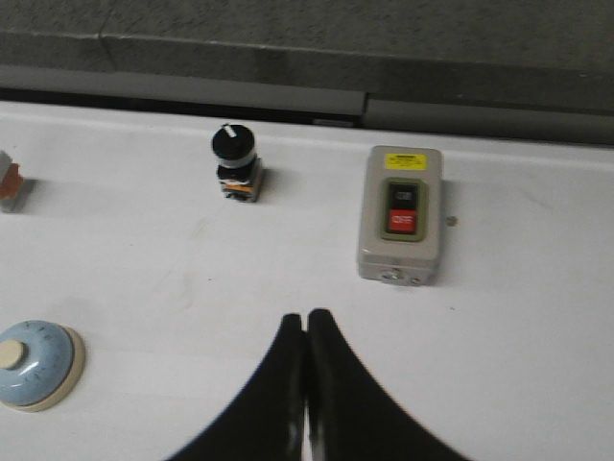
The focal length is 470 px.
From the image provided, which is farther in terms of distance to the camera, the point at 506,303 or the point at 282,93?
the point at 282,93

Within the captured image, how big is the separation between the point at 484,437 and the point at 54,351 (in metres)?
0.300

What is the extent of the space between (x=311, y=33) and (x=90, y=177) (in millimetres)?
237

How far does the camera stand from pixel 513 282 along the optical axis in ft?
1.212

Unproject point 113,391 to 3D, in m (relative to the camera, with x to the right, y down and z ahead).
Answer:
(-0.137, 0.124, 0.343)

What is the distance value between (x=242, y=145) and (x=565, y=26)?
0.268 metres

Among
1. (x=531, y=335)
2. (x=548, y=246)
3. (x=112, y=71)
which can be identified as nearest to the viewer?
(x=531, y=335)

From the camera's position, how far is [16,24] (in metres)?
0.399

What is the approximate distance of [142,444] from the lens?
32.5cm

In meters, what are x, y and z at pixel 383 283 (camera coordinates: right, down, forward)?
(0.063, 0.051, 0.374)

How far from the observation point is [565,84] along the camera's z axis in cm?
36.1

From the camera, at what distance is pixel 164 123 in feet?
1.519

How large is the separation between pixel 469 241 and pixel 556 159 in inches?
4.69

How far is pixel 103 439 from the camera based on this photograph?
0.328 meters

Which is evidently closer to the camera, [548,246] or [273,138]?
[548,246]

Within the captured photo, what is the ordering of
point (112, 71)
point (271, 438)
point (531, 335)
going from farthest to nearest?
point (112, 71), point (531, 335), point (271, 438)

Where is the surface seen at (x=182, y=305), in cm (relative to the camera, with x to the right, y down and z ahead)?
(-9.5, 6.8, 37.3)

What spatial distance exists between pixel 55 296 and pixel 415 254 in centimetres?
28.4

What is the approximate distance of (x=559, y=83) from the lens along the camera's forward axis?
1.180ft

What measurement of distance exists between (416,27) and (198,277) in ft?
0.871

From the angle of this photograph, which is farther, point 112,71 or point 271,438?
point 112,71

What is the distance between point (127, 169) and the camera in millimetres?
439

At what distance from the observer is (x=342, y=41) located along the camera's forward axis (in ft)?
1.224
